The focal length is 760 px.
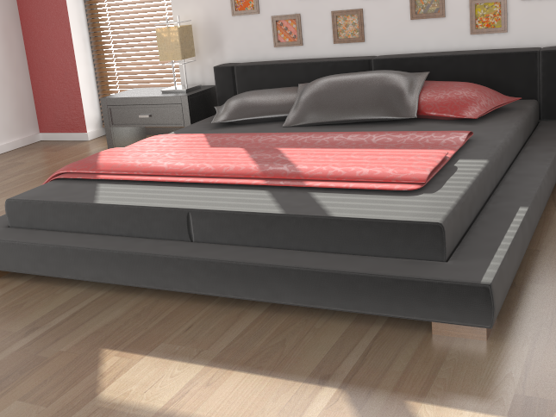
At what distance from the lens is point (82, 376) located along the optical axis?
2.27 m

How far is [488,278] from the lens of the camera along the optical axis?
225cm

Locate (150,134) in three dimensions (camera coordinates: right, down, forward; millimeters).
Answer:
(-1001, -578, 5931)

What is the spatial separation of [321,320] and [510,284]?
0.61 meters

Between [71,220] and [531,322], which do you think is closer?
[531,322]

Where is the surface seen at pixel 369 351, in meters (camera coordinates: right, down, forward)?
(0.27, 0.42, 2.29)

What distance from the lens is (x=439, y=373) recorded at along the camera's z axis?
2135 mm

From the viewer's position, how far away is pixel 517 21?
4.27 meters

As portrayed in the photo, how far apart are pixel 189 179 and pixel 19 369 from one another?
1.07m

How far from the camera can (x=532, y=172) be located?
10.7 ft

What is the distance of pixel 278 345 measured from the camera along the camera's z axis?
2.37m

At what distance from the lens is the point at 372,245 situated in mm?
2491

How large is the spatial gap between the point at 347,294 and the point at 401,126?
1618mm

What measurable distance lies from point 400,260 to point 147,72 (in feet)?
12.4

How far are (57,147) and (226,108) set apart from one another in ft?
6.69

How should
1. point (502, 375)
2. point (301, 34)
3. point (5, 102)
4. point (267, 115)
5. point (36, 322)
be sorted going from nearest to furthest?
point (502, 375)
point (36, 322)
point (267, 115)
point (301, 34)
point (5, 102)

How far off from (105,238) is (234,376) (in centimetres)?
97

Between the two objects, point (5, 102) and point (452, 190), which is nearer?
point (452, 190)

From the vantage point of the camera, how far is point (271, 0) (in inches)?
191

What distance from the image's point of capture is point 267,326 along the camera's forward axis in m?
2.50

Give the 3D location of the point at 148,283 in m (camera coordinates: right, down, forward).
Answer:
(-0.47, 0.27, 2.75)

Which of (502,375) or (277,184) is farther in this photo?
(277,184)

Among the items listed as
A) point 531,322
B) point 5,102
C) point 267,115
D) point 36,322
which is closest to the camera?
point 531,322
